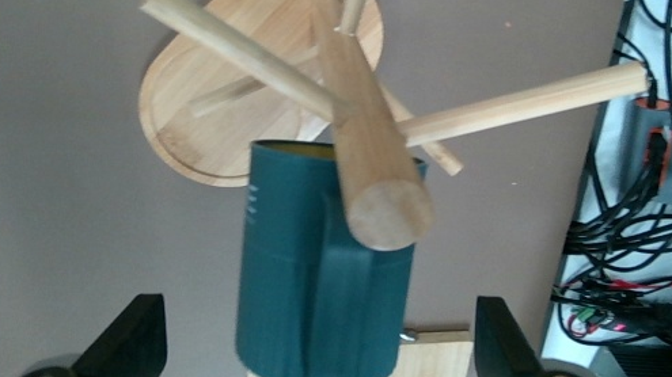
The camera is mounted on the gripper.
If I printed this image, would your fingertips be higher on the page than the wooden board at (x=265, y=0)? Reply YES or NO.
NO.

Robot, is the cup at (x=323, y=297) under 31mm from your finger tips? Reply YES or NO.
YES.

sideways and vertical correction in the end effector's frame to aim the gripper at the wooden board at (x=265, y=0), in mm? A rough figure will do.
Shift 56mm to the left and 137mm up.

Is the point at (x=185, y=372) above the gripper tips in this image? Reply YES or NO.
NO.

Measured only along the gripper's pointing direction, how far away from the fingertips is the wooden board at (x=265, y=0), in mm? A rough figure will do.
The wooden board at (x=265, y=0): 243mm.

